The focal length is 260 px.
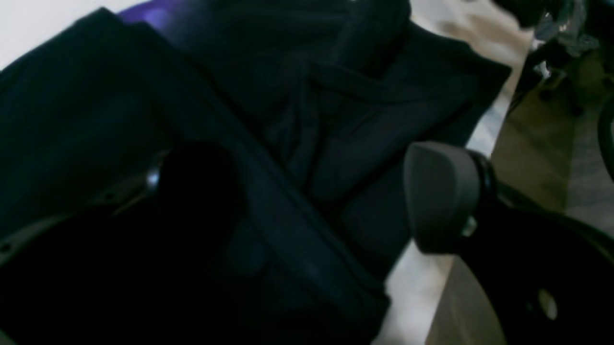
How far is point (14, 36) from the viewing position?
119 millimetres

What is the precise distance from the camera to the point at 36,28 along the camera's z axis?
0.405 feet

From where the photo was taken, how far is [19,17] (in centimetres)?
12.3
